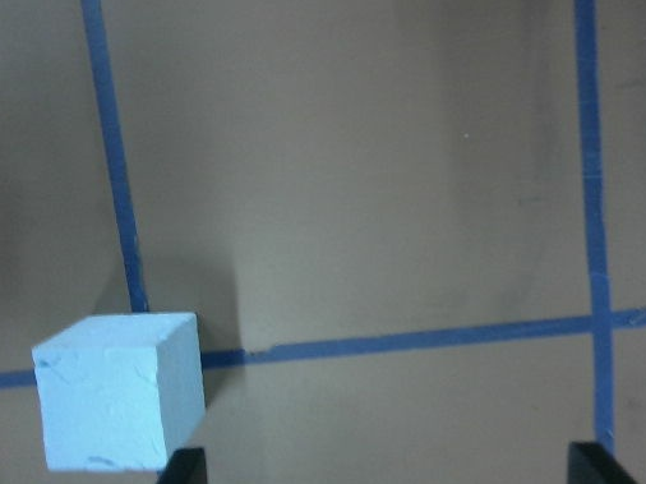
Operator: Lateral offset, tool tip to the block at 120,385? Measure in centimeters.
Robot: left by 11.1 cm
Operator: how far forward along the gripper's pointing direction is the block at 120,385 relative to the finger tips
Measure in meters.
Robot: 0.106 m
